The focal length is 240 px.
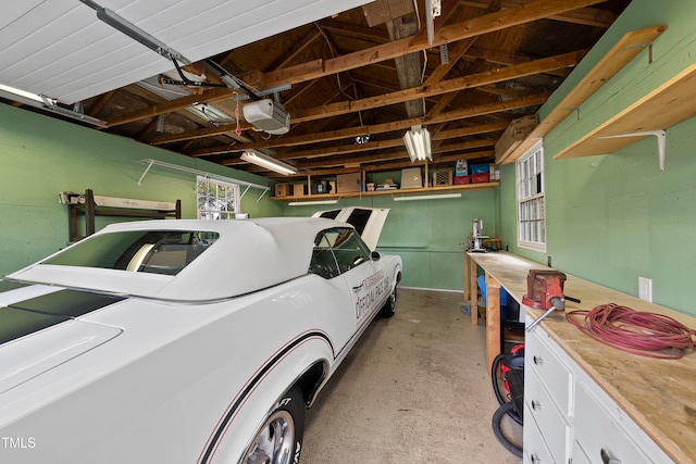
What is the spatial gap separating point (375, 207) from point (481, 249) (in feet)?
8.50

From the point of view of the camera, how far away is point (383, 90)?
3795 millimetres

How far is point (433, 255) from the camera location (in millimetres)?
5527

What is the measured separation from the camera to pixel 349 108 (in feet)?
9.38

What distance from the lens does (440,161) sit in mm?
4914

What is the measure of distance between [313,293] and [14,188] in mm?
3290

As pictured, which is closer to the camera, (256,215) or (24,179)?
(24,179)

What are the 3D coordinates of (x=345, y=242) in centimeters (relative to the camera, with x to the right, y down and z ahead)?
(-3, 13, 296)

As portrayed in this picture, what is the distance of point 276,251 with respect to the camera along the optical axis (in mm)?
1462

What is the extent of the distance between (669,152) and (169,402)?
7.97 ft

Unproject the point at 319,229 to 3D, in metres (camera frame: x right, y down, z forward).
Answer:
(-0.24, -0.02, 2.01)

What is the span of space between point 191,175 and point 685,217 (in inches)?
214

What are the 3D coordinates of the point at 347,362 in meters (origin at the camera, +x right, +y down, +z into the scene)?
(-0.01, 1.40, 2.61)

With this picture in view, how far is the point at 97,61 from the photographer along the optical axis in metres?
1.61

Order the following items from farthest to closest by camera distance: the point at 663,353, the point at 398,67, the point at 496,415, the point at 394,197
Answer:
the point at 394,197
the point at 398,67
the point at 496,415
the point at 663,353

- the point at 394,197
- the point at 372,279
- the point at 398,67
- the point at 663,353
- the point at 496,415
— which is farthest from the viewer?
the point at 394,197

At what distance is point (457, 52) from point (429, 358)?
310 centimetres

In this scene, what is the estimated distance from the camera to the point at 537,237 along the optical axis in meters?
3.05

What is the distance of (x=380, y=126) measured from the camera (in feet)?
11.0

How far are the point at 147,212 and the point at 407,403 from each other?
4.06 meters

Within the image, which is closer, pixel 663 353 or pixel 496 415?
pixel 663 353

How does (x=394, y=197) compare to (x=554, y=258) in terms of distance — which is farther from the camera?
(x=394, y=197)

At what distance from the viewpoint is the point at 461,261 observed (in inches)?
210
